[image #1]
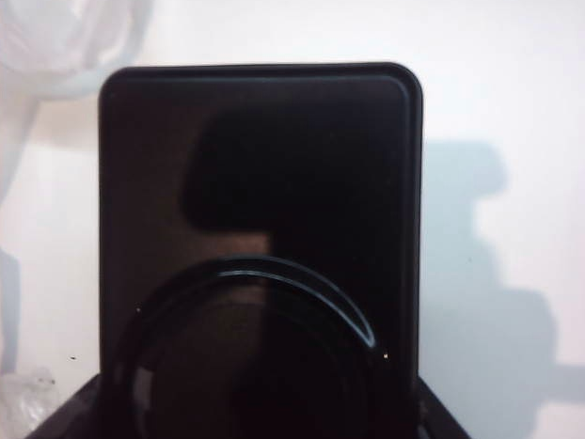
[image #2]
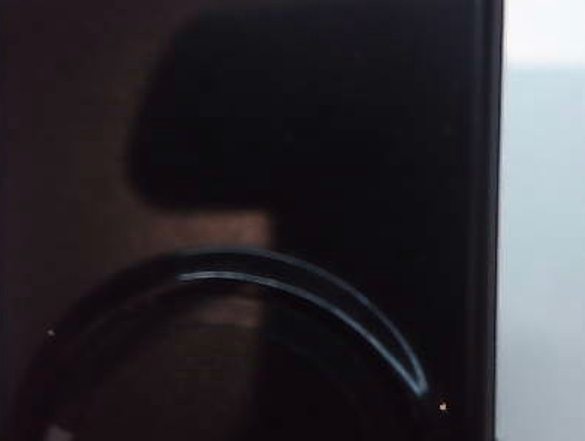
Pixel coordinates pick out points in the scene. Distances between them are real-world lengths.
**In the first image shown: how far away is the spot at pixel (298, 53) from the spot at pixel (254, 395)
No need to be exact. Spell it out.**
Eighteen centimetres

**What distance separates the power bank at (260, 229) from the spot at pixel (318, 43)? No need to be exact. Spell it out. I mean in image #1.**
Sixteen centimetres

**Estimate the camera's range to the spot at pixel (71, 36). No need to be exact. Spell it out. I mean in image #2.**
Nine centimetres

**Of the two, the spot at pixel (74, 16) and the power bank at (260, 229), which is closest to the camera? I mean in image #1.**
The power bank at (260, 229)

